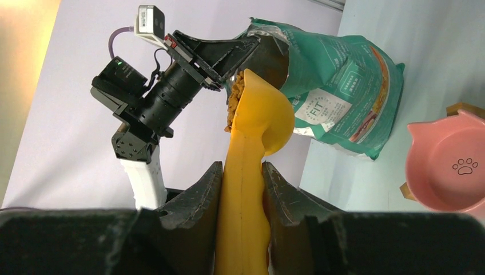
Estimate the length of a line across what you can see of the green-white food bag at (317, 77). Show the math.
True size ~ 14.8 cm
Opposite edges: (299, 134), (331, 36)
Size in the image = sqrt((331 - 299)**2 + (134 - 36)**2) = 103 px
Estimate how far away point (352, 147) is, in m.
0.440
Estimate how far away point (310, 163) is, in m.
0.828
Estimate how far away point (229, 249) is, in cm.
9.1
